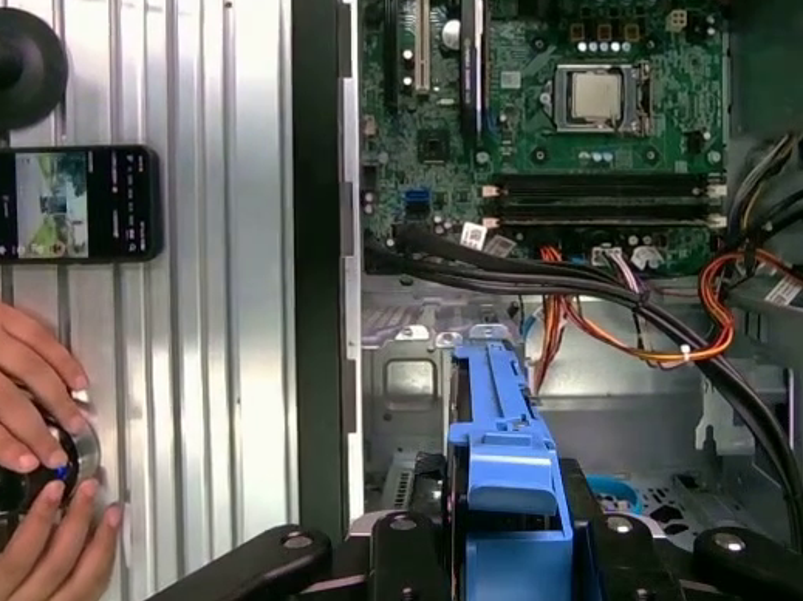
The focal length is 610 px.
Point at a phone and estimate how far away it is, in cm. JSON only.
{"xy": [65, 203], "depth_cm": 41.2}
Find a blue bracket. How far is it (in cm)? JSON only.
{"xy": [515, 476], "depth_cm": 12.3}
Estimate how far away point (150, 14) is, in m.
0.423
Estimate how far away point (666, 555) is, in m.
0.108
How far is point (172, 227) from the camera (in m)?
0.428
